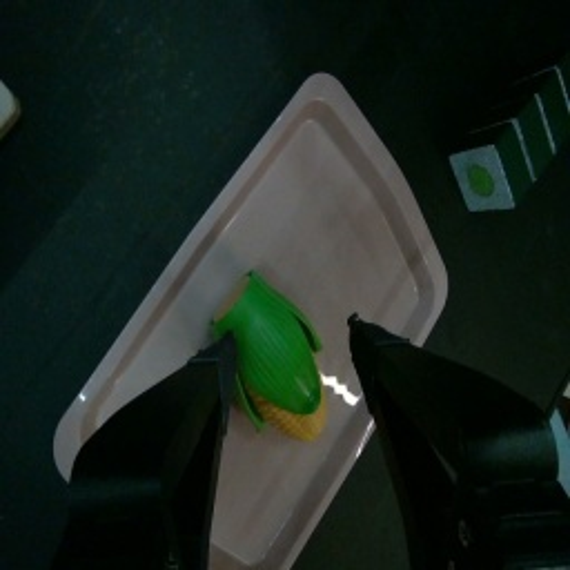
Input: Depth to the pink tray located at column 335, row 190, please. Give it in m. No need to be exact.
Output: ~0.21 m
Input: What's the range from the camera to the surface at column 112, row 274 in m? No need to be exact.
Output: ~0.17 m
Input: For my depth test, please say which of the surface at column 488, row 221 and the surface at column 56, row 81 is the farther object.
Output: the surface at column 488, row 221
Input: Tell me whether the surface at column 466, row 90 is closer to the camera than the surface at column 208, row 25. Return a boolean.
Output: false
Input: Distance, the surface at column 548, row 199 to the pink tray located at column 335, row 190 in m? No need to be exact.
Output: ~0.18 m
